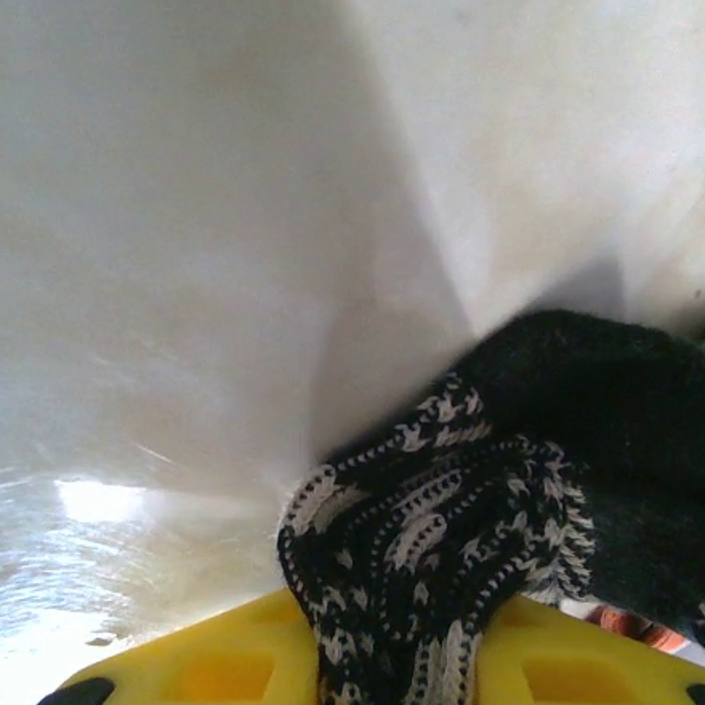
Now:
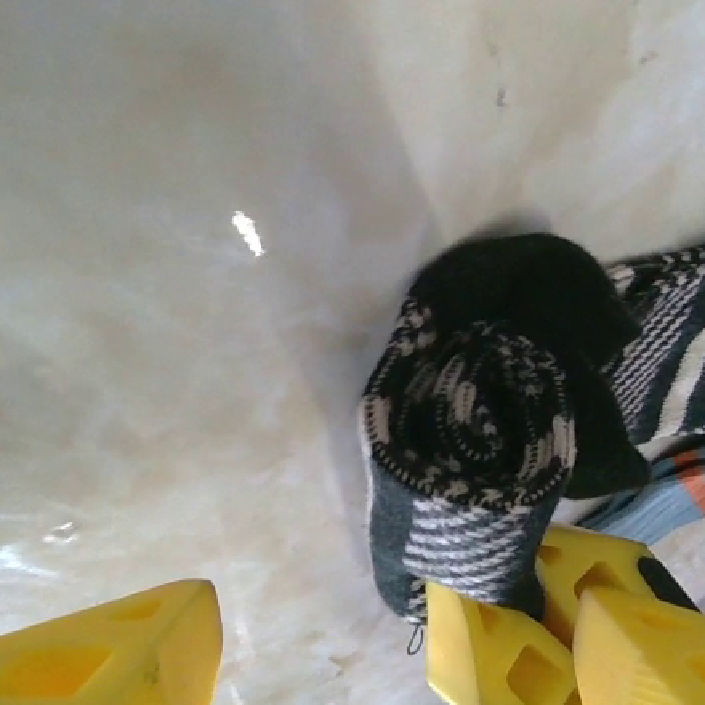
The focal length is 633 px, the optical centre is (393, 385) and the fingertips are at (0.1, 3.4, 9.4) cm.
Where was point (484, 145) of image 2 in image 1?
[699, 133]
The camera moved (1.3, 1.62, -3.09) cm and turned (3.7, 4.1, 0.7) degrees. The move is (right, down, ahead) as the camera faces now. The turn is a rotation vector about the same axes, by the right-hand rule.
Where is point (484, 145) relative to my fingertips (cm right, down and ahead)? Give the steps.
Same point in image 1: (699, 133)
Lens distortion: small
Without the rotation = (699, 133) rotated by (-3.7, -4.1, -0.7) degrees = (636, 183)
Disparity in x = 636 - 484 = 152 px
Pixels from centre = 636 - 393 = 243 px
Depth = (focal length * move right - pixels from centre * move ahead) / disparity = (633 * 1.3 - 243 * (-3.09)) / 152 = (822.9 - (-750.87)) / 152 = 1573.77 / 152 = 10.4 cm
Right of the camera = (x - centre x) * depth / focal length = (484 - 393) * 10.4 / 633 = 1.5 cm
Down from the camera = (y - centre y) * depth / focal length = (145 - 385) * 10.4 / 633 = -3.9 cm
Offset = (right, down, depth) - fingertips = (1.5, -3.9, 10.4) - (0.1, 3.4, 9.4) = (1.4, -7.3, 1.0) cm
Would the fingertips close on that exact spot? no
